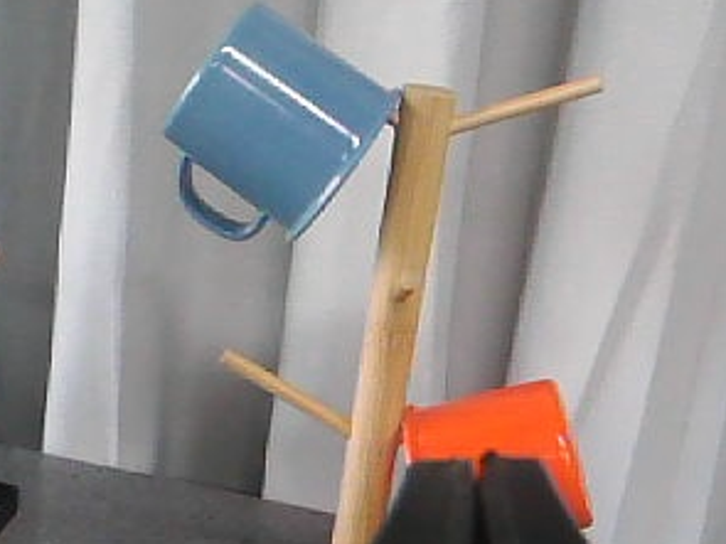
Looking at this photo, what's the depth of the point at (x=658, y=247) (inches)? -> The distance between the lens and the point at (x=658, y=247) is 24.5 inches.
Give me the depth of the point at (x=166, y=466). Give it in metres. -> From the lens, the point at (x=166, y=466) is about 0.755 metres away.
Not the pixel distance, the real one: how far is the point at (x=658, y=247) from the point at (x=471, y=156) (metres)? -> The point at (x=658, y=247) and the point at (x=471, y=156) sit about 0.113 metres from each other.
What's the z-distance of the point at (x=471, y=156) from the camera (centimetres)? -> Along the camera's viewing axis, the point at (x=471, y=156) is 65.5 centimetres out.
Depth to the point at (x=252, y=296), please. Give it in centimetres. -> The camera is separated from the point at (x=252, y=296) by 73.4 centimetres.
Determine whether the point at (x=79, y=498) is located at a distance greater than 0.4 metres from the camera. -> Yep
